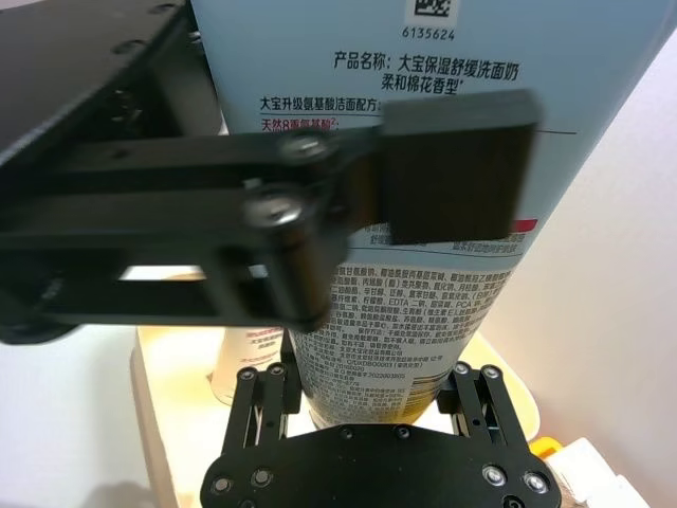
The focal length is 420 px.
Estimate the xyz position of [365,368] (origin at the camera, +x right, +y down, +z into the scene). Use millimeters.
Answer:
(7, 32, 116)

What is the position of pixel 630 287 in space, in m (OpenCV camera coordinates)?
(0.245, 0.028, 0.348)

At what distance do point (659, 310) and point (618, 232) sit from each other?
2.79 inches

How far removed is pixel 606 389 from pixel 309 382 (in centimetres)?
34.3

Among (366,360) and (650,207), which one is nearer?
(366,360)

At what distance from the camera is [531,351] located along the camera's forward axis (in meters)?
0.42

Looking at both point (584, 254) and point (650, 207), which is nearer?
point (650, 207)

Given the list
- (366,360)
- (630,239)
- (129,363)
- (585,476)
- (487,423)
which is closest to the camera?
(366,360)

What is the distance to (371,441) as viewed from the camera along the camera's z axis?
0.388 feet

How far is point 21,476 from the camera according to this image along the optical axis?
288 millimetres

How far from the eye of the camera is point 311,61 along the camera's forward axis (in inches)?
2.50

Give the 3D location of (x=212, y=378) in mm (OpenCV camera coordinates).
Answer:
(-119, 116, 385)

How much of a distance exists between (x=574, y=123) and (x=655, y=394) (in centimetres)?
37.2

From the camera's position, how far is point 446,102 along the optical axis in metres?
0.06

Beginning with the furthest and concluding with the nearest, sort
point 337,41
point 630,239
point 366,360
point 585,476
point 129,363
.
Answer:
point 129,363
point 630,239
point 585,476
point 366,360
point 337,41

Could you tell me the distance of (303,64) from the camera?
6.4cm

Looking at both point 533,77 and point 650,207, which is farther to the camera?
point 650,207

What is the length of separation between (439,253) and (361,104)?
35mm

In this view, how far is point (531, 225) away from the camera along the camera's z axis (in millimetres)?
81

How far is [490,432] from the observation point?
130mm

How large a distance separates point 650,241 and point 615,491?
19.9cm

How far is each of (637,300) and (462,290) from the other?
0.34 meters

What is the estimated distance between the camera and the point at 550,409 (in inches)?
16.00
